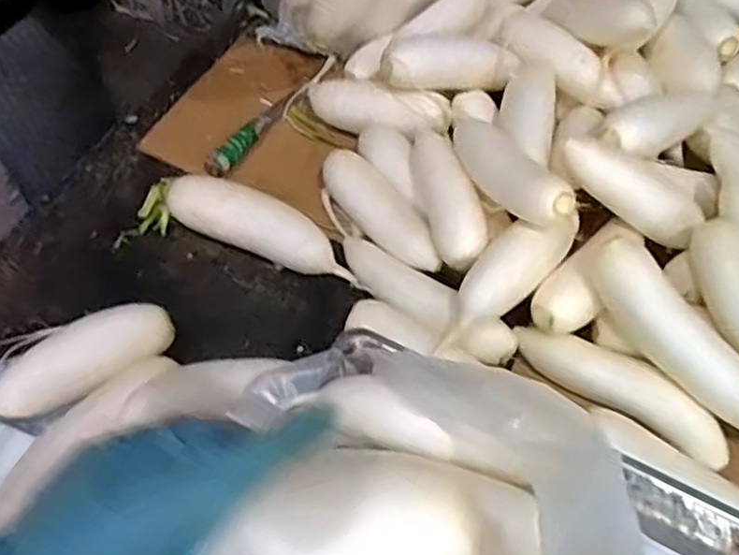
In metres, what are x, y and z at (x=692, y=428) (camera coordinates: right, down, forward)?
(0.276, 0.128, 0.577)

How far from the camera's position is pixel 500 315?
2.025 feet

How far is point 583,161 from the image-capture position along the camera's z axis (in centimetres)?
63.0

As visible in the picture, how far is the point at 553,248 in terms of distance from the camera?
24.12 inches

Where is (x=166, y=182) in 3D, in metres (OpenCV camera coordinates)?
(-0.215, -0.100, 0.702)

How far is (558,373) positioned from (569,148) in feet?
0.69

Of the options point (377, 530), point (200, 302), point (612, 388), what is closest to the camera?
point (377, 530)

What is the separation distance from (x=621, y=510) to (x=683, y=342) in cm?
33.3

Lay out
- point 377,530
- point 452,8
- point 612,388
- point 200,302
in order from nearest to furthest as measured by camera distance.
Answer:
point 377,530
point 612,388
point 200,302
point 452,8

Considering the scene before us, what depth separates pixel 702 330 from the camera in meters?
0.58

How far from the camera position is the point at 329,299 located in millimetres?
680

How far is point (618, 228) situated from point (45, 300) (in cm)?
58.8

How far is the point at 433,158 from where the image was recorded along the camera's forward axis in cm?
66.9

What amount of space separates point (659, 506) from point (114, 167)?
0.65 meters

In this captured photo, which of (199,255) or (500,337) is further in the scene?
(199,255)

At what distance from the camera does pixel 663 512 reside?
471mm

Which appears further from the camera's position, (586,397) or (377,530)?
(586,397)

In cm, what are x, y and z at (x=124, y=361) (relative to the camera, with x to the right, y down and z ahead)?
(-21.9, 7.5, 59.3)

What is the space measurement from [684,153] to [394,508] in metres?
0.67

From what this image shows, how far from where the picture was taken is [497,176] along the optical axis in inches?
24.16

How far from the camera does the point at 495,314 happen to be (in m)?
0.61

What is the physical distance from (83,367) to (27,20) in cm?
46.9
